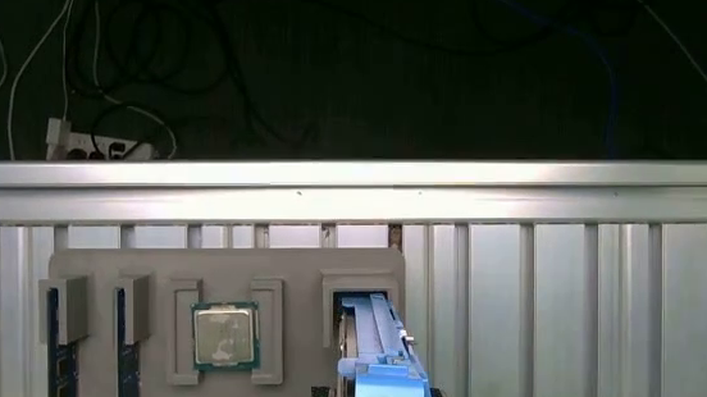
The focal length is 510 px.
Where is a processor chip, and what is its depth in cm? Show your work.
Pixel: (226, 342)
Edge pixels: (224, 302), (226, 367)
Size in the image = sqrt((226 - 224)**2 + (367 - 302)**2) = 65 px
Real size ~ 3.7 cm
Depth = focal length * real size / size in the image = 510 * 3.7 / 65 = 29.0 cm
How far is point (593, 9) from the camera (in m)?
1.151
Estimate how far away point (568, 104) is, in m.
1.154
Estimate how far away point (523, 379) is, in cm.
30.8
